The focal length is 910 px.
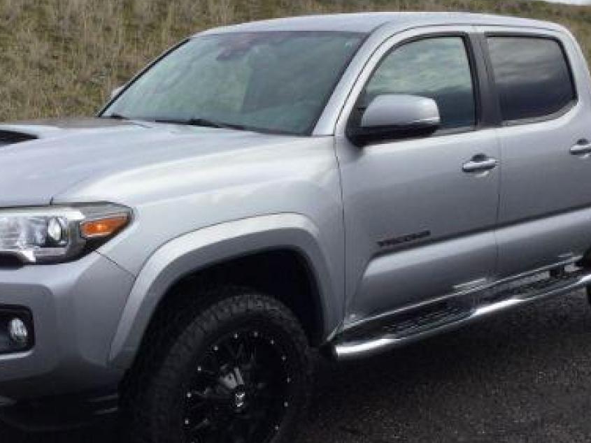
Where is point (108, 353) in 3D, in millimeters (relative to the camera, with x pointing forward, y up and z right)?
(2939, -429, -608)

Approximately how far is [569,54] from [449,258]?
5.74ft

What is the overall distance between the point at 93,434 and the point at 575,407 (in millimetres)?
2293

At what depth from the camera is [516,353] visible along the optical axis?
17.3 feet

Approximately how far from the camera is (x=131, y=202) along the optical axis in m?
3.01

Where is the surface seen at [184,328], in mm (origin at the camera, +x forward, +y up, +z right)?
(3180, -374, -390)

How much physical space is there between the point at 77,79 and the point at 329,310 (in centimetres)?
1226

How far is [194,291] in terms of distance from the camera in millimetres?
3339

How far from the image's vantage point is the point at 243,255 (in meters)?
3.32

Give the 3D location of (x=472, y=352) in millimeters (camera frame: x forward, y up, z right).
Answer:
(5261, -756, 1019)

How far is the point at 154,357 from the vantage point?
314cm

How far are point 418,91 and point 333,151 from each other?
0.74 metres

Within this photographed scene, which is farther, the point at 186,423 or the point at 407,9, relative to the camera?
the point at 407,9

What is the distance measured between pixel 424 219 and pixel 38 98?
425 inches

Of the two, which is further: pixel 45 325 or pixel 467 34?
pixel 467 34

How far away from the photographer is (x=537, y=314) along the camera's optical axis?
610cm

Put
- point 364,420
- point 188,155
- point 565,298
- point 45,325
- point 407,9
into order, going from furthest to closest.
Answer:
point 407,9, point 565,298, point 364,420, point 188,155, point 45,325

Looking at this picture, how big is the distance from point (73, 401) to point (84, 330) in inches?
11.8

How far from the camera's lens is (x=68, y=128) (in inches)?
152

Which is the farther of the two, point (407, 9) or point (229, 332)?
point (407, 9)

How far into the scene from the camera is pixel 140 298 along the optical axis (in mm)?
2981

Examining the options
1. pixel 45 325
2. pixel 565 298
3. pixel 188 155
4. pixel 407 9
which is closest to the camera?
pixel 45 325

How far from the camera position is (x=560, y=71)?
16.8 ft
